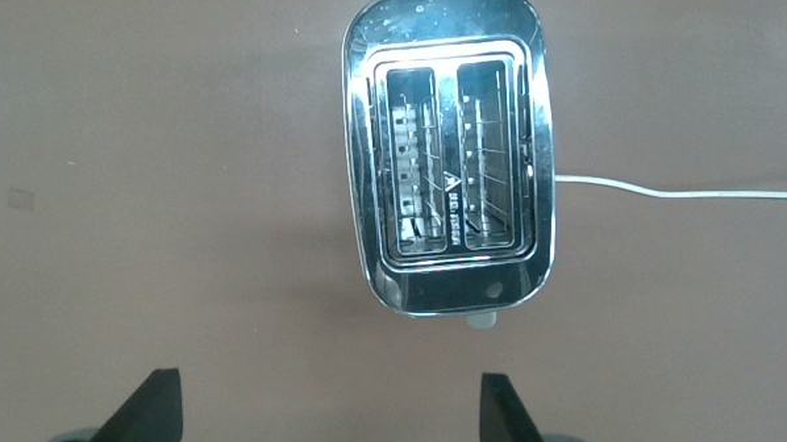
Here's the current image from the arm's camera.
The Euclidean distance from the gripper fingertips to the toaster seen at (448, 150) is 252 millimeters.
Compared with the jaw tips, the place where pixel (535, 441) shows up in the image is lower.
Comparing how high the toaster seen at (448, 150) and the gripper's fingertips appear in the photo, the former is higher.
